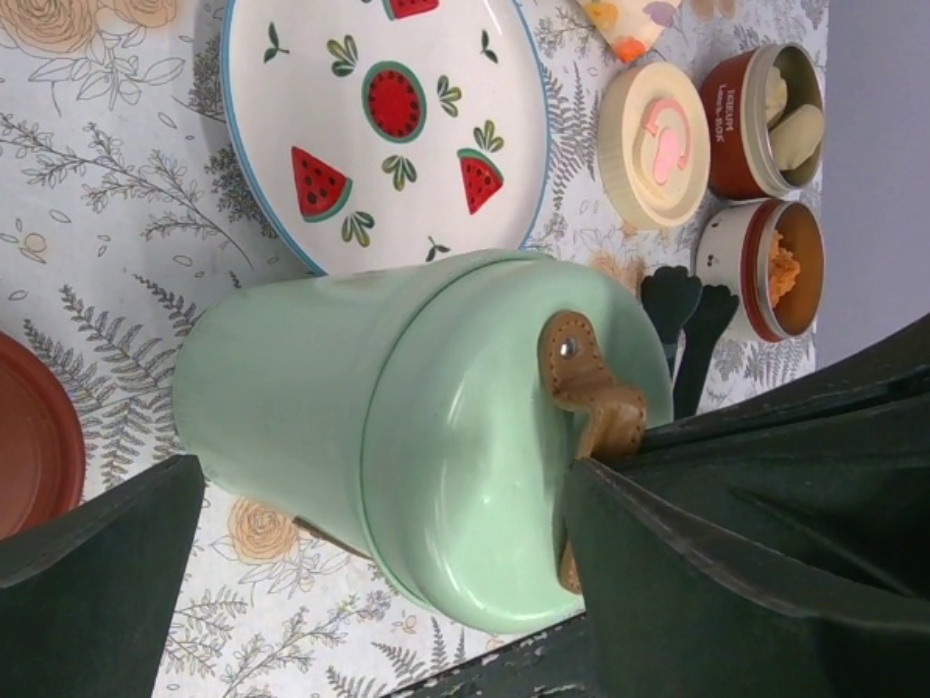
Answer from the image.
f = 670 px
To keep a napkin apart from the cream lid, which side of the photo, left or right, should it be placed on?
Answer:
left
During a right-to-left gripper sweep in the camera's view, is the cream lid reached after or before the gripper's present spot?
Answer:
before
